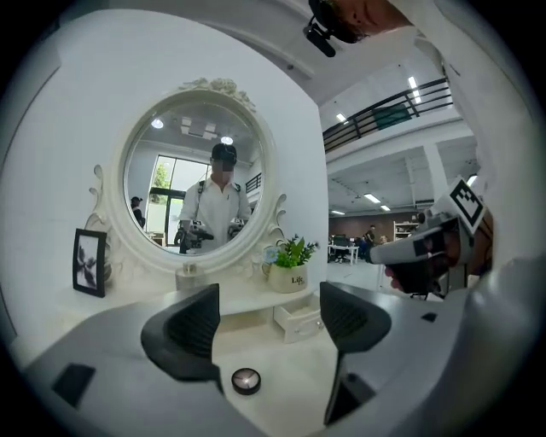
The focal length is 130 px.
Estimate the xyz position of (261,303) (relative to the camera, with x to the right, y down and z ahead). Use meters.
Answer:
(-0.025, 0.208, 0.289)

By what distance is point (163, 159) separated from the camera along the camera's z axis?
30.7 centimetres

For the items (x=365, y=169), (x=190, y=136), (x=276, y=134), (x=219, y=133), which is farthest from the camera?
(x=365, y=169)

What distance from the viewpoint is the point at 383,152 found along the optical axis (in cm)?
173.1

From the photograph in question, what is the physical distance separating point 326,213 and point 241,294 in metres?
0.62

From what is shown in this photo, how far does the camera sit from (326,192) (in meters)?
0.74

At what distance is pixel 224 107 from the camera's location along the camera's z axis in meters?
0.40

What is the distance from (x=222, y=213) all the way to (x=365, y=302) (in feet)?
1.34

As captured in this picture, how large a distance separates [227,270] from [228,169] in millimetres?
336

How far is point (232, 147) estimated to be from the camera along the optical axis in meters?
0.43

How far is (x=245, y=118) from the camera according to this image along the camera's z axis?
43.7 cm

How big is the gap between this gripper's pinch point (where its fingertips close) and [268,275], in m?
0.34

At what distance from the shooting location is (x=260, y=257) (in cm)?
42.6

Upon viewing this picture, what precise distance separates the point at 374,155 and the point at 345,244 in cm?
396.4

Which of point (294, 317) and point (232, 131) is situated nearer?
point (294, 317)

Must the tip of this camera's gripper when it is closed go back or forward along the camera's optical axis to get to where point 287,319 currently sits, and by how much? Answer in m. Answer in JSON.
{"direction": "forward", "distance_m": 0.139}

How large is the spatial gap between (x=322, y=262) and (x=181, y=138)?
0.85m

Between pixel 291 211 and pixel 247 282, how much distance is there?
1.106 feet

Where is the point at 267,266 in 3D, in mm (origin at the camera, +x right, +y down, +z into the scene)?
(-14, 160, 426)

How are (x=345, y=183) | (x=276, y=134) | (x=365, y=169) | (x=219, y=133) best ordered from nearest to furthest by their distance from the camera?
(x=219, y=133), (x=276, y=134), (x=365, y=169), (x=345, y=183)

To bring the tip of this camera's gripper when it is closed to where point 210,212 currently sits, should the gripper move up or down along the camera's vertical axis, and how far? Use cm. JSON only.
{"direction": "up", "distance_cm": 7.6}

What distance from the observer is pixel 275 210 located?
1.517 ft

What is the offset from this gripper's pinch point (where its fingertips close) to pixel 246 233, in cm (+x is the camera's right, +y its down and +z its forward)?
(-8.5, -1.2, 28.5)

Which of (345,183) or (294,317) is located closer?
(294,317)

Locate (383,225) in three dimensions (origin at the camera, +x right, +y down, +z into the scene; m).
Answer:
(4.396, 0.217, 4.123)

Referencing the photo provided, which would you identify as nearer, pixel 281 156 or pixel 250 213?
pixel 250 213

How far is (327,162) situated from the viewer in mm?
2814
